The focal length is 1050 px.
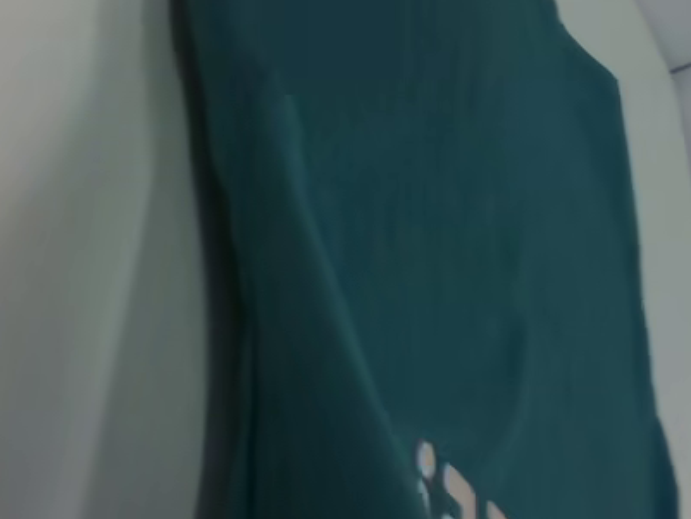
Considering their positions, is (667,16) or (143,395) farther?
(667,16)

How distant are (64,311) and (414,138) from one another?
256mm

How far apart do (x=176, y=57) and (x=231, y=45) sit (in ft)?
0.075

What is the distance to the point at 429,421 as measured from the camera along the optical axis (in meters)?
0.405

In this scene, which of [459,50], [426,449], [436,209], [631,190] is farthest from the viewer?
[631,190]

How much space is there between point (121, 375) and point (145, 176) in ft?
0.201

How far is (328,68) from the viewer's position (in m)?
0.410

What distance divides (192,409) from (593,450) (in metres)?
0.354

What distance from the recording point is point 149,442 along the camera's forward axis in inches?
10.18

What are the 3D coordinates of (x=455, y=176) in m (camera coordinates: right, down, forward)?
(0.052, -0.040, 0.508)

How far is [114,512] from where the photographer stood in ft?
0.792

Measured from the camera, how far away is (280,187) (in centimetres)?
31.3

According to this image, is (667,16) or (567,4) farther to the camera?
(667,16)

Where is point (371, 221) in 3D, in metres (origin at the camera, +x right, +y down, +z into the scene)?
(0.010, -0.015, 0.406)

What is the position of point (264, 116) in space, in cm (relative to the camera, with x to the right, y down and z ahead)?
(-2.5, -4.4, 32.4)

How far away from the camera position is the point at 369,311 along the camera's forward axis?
15.05 inches

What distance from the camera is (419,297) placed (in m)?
0.429

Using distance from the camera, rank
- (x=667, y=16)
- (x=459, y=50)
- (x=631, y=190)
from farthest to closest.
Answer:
(x=667, y=16) > (x=631, y=190) > (x=459, y=50)

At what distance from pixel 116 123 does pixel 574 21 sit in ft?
2.082

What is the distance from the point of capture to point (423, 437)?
39.5 cm

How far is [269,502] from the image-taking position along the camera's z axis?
0.276 m

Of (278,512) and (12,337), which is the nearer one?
(12,337)

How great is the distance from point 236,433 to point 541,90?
0.461 meters
